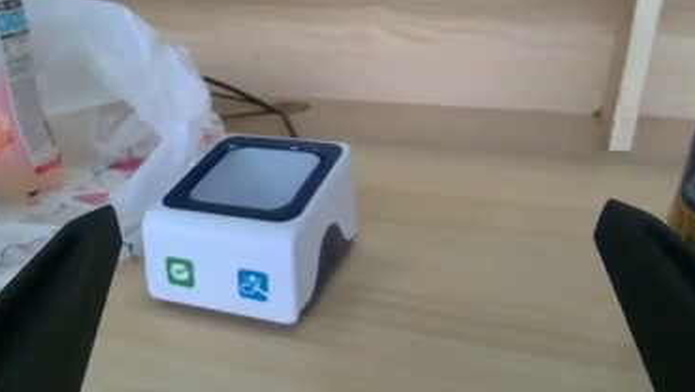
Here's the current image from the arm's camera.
(1) I need to know: is pixel (311, 206) over 60 centimeters from the camera?
Solution: no
(2) Which is more close to camera, pixel (628, 29) or pixel (304, 91)?
Solution: pixel (628, 29)
(3) Depth check: is pixel (524, 283) in front of pixel (420, 51) from the camera's point of view?
Solution: yes
